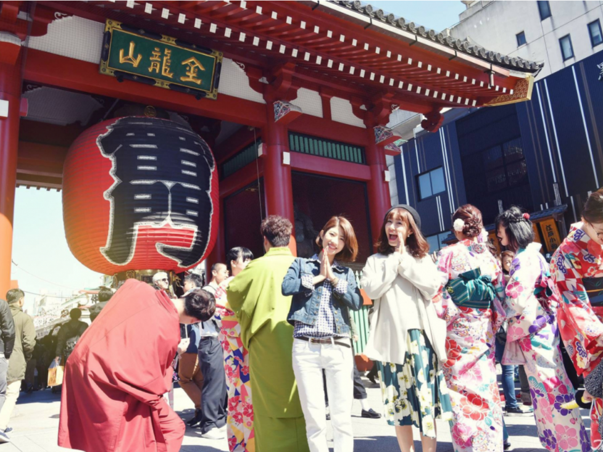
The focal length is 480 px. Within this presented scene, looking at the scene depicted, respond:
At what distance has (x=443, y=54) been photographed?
7.24 meters

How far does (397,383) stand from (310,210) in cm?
630

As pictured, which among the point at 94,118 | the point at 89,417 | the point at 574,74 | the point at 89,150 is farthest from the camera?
the point at 574,74

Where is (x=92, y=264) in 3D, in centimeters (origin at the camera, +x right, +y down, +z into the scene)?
(-274, 51, 620)

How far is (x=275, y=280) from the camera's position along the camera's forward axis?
10.7ft

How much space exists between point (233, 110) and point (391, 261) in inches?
198

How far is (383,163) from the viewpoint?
8.74 m

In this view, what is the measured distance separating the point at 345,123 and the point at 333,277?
612 cm

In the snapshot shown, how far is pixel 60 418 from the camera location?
2477 mm

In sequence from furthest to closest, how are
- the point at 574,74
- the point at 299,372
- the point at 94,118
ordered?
the point at 574,74 → the point at 94,118 → the point at 299,372

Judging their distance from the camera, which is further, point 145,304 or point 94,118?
point 94,118

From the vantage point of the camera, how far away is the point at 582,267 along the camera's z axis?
8.47 feet

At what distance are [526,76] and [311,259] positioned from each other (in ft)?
22.9

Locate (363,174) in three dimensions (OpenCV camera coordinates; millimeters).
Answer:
(1107, -919, 8530)

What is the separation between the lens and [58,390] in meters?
9.21

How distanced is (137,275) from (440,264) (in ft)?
14.3

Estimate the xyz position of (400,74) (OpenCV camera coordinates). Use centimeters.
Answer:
(156, -239, 751)

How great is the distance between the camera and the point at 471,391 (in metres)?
2.96

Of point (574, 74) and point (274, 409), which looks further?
point (574, 74)

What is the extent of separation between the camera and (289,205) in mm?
7253

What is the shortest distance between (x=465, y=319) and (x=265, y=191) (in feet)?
15.5

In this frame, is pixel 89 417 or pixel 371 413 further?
pixel 371 413

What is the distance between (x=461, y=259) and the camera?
3196 mm
